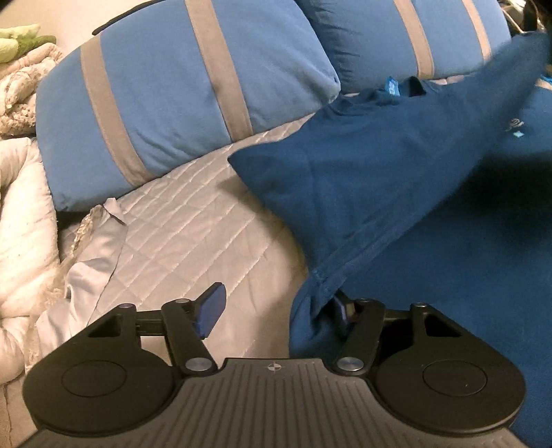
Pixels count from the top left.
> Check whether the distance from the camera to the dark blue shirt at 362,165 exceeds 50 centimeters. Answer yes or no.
no
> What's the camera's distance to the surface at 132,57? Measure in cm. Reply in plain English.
From where the picture was taken, the surface at 132,57 is about 30.6 centimeters away.
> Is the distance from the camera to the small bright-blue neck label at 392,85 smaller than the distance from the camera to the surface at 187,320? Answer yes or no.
no
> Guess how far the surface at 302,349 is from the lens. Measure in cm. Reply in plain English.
The camera is separated from the surface at 302,349 by 11.4 centimeters.
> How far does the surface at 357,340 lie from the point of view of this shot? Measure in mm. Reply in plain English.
The range from the camera to the surface at 357,340 is 71 millimeters.
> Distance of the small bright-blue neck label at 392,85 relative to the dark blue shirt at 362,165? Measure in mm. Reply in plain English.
From the dark blue shirt at 362,165 to the small bright-blue neck label at 392,85 it is 233 millimeters.
